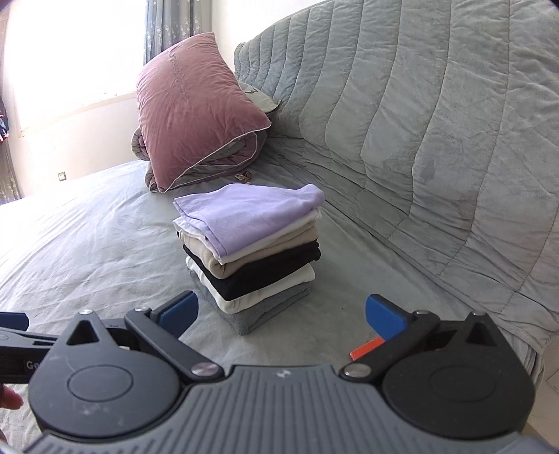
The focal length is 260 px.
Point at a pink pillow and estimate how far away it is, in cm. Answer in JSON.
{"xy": [195, 109], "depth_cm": 68.8}
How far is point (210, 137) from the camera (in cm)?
72.3
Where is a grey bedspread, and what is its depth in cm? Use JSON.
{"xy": [420, 112], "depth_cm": 39.7}
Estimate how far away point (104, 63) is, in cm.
170.5
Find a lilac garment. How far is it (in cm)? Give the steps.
Location: (237, 215)
Opposite edges: (195, 228), (324, 195)
Apparent span = √((324 - 195)² + (228 - 195)²) = 133 px
Physical span ≈ 17.8 cm
Distance = focal length · physical span / apparent span = 260 · 17.8 / 133 = 34.8 cm
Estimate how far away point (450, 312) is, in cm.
32.9
